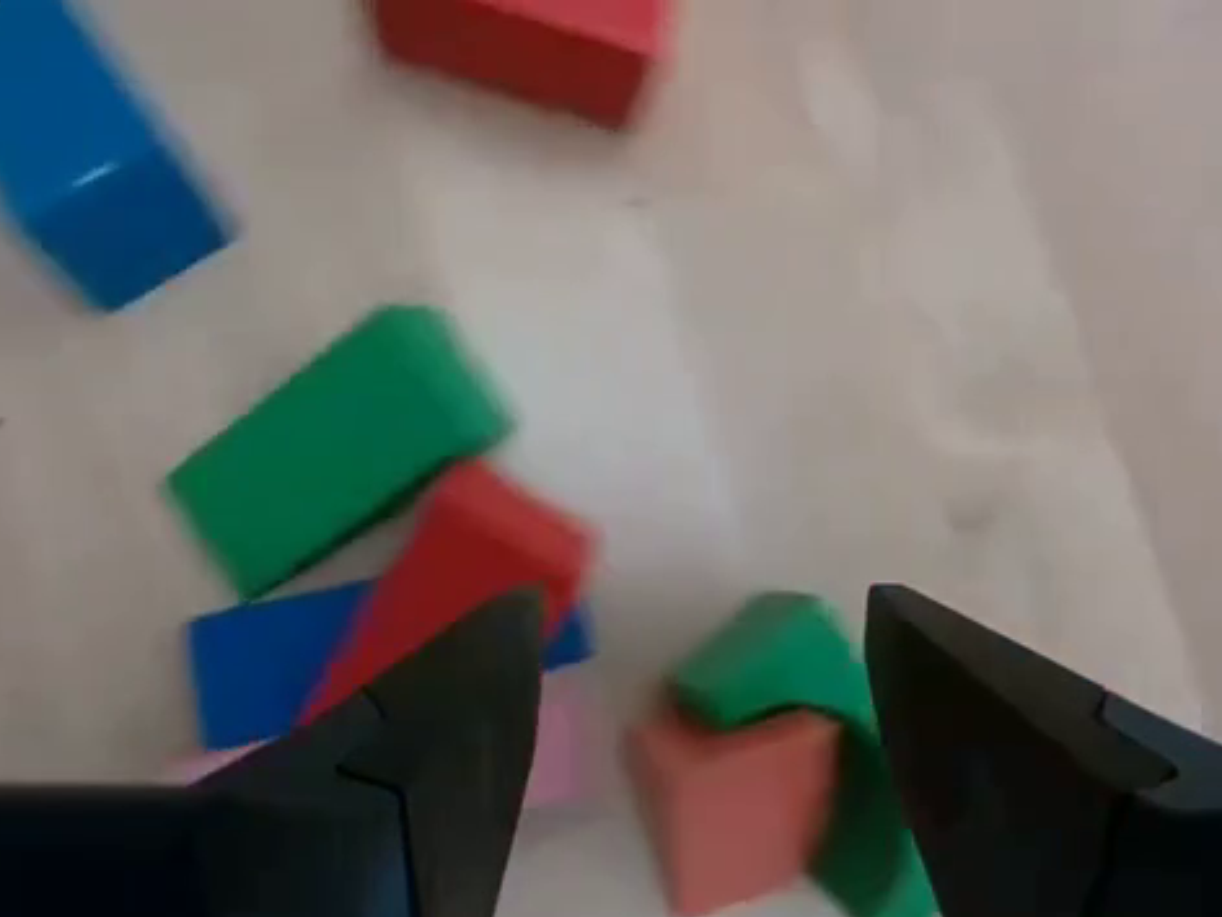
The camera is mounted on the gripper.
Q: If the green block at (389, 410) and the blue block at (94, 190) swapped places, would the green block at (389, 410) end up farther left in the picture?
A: Yes
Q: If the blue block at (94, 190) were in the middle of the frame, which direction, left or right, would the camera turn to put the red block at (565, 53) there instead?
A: Right
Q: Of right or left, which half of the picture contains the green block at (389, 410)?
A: Left
